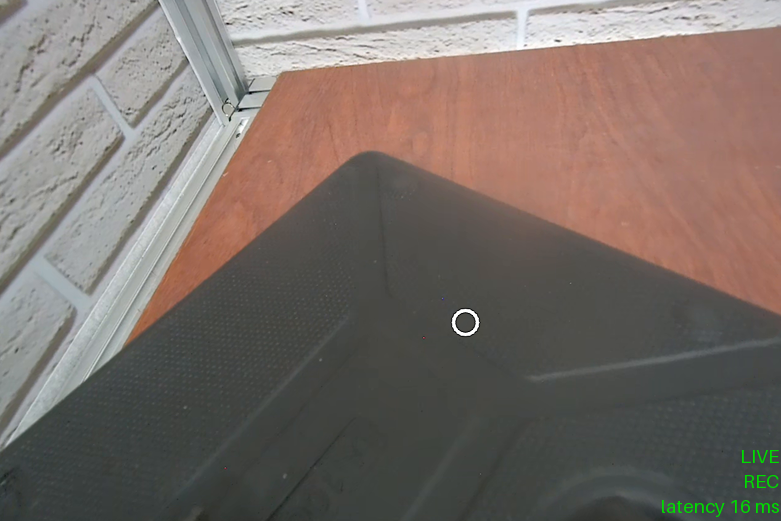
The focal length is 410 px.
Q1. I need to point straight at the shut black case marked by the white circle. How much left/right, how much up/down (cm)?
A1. 1.7 to the right, 2.0 up

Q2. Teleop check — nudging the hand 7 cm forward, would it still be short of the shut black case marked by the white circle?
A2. nope

